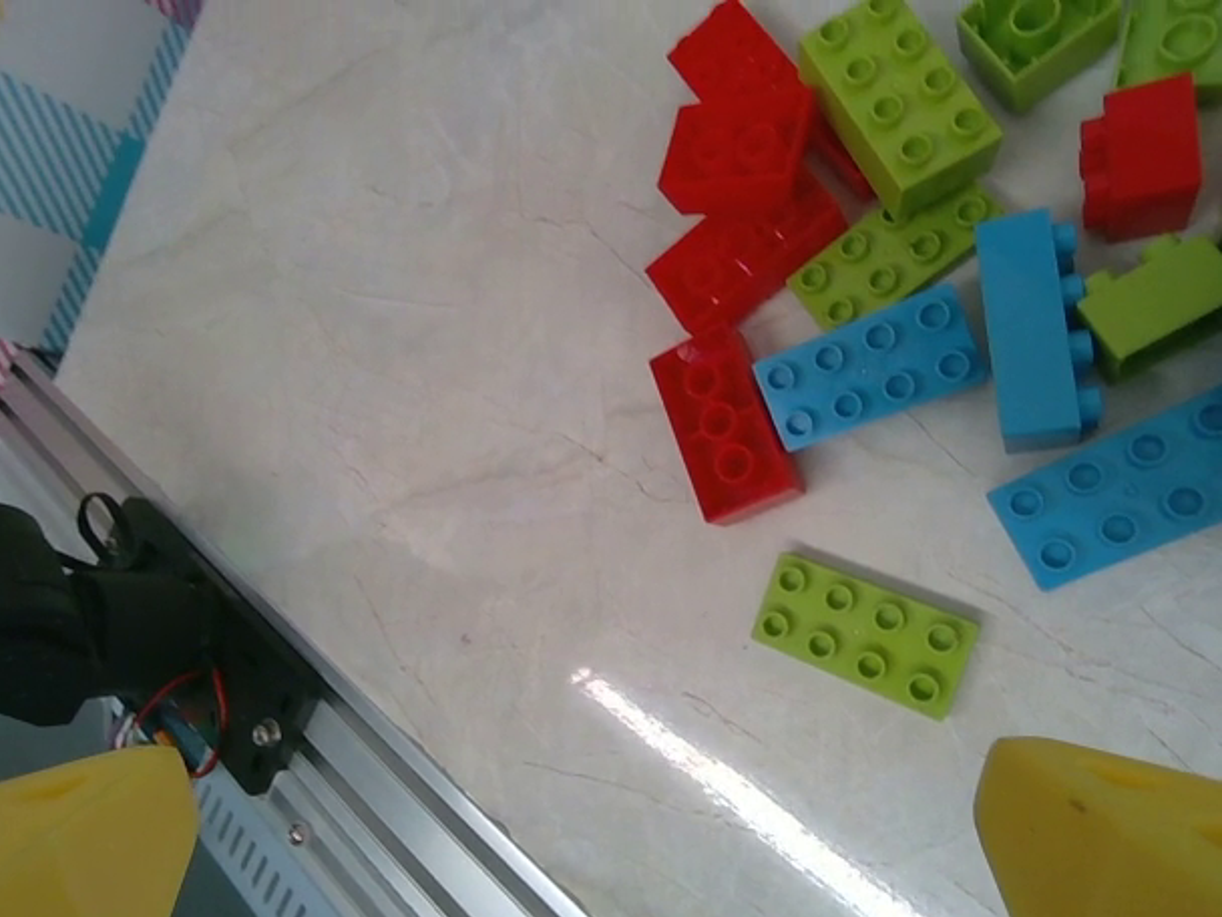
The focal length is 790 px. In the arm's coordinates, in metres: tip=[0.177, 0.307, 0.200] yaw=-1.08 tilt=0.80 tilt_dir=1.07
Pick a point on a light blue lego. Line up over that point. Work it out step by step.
Light blue lego: at (1032, 286)
Going straight down, the gripper lands at: (863, 690)
Error right in the image ≈ 0.058 m
Error up in the image ≈ 0.111 m
Image right, in the arm's axes = (cos(yaw), sin(yaw)) = (cos(-1.08), sin(-1.08)) = (0.471, -0.882)
Image up, in the arm's axes = (-sin(yaw), cos(yaw)) = (0.882, 0.471)
Move = error right × image right + error up × image up = 0.058 × (0.471, -0.882) + 0.111 × (0.882, 0.471) = (0.125, 0.001) m
Target = tip + move = (0.177, 0.307) + (0.125, 0.001) = (0.302, 0.308) m
Length of the move = √(0.125² + 0.001²) = 0.125 m
Lined up already (within 0.02 m)? 0.125 ≥ 0.02, so no
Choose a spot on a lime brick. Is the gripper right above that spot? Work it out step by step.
Lime brick: at (903, 648)
Going straight down, the gripper lands at: (863, 690)
Error right in the image ≈ 0.012 m
Error up in the image ≈ 0.013 m
Image right, in the arm's axes = (cos(yaw), sin(yaw)) = (cos(-1.08), sin(-1.08)) = (0.471, -0.882)
Image up, in the arm's axes = (-sin(yaw), cos(yaw)) = (0.882, 0.471)
Move = error right × image right + error up × image up = 0.012 × (0.471, -0.882) + 0.013 × (0.882, 0.471) = (0.017, -0.004) m
Target = tip + move = (0.177, 0.307) + (0.017, -0.004) = (0.194, 0.303) m
Length of the move = √(0.017² + (-0.004)²) = 0.017 m
Lined up (within 0.02 m)? 0.017 < 0.02, so yes
